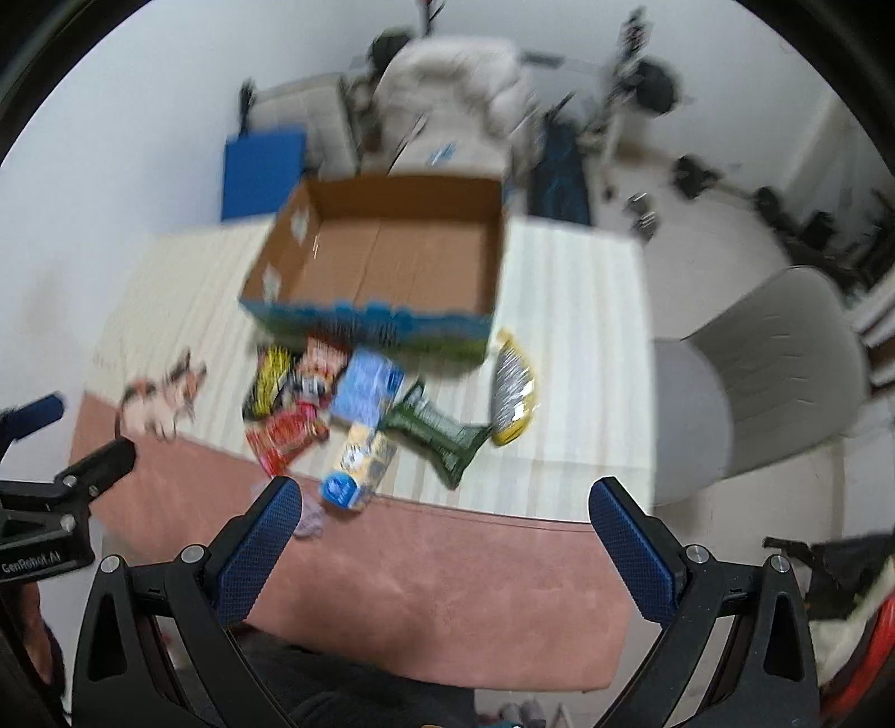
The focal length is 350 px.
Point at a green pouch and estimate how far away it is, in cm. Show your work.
Pixel: (442, 429)
Edges: (388, 403), (473, 460)
Apparent size = sqrt((473 - 388)**2 + (460 - 403)**2) = 102 px
True size ~ 12.0 cm
Depth = focal length * true size / apparent size = 350 * 12.0 / 102 = 41.2 cm
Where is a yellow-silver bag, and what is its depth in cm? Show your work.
Pixel: (512, 390)
Edges: (510, 442), (516, 343)
Apparent size = sqrt((516 - 510)**2 + (442 - 343)**2) = 99 px
True size ~ 12.1 cm
Depth = focal length * true size / apparent size = 350 * 12.1 / 99 = 42.8 cm
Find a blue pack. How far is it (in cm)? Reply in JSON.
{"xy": [367, 390], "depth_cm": 41.5}
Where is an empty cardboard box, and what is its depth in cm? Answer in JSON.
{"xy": [392, 252], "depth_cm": 51.8}
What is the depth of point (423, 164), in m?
1.04
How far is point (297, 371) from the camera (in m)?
0.42
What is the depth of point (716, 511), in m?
0.94
